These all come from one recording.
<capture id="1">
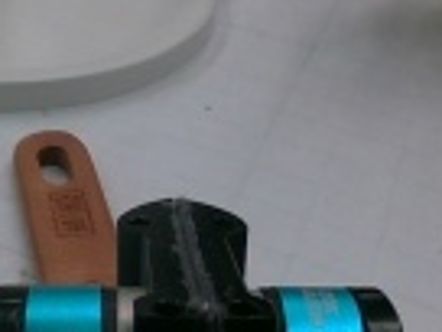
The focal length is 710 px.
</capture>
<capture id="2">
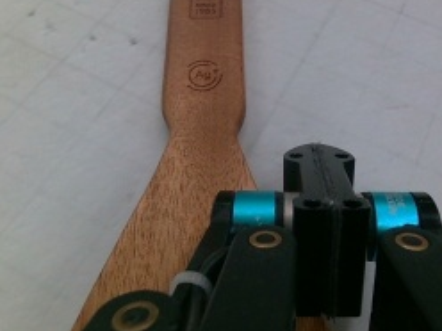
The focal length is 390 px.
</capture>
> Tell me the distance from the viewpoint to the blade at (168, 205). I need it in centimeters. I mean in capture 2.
9.5
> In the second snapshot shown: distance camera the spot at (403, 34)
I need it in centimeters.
13.5
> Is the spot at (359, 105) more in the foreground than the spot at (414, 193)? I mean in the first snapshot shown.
no
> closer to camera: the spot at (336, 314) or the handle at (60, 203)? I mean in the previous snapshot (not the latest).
spot at (336, 314)
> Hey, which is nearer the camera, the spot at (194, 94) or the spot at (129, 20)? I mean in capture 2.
spot at (194, 94)
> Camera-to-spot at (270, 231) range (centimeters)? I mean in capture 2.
6.7
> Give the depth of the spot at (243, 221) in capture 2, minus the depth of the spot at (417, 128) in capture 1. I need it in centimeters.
-21.8
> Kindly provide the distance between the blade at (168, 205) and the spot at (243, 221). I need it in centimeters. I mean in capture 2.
2.5
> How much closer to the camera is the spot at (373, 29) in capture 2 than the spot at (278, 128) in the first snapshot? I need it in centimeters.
14.0
